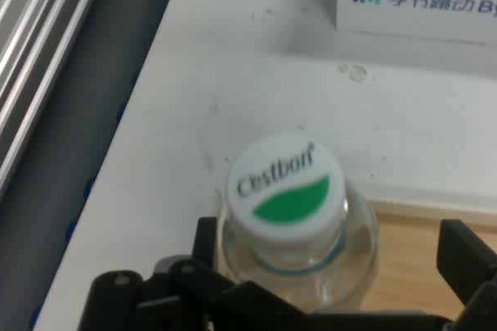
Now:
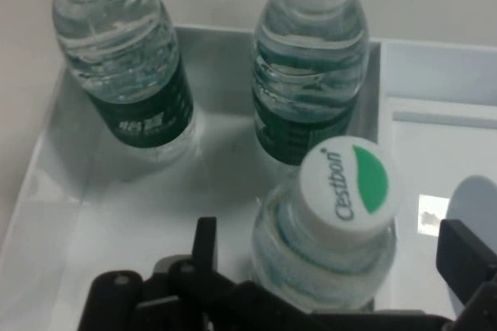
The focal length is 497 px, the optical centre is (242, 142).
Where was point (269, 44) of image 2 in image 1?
out of view
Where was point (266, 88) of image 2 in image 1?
out of view
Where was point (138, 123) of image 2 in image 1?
out of view
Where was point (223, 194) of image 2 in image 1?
out of view
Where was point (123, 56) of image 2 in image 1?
out of view
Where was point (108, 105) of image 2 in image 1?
out of view
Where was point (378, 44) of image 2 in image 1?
out of view
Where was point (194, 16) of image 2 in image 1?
out of view
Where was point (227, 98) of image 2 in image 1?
out of view
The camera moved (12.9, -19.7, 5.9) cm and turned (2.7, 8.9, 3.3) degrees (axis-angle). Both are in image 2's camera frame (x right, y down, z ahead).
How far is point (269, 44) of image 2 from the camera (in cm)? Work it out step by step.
In image 1: out of view, so can't triangulate
Depth ≈ 23.1 cm
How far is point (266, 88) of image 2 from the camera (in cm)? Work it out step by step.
In image 1: out of view, so can't triangulate
Depth ≈ 25.4 cm
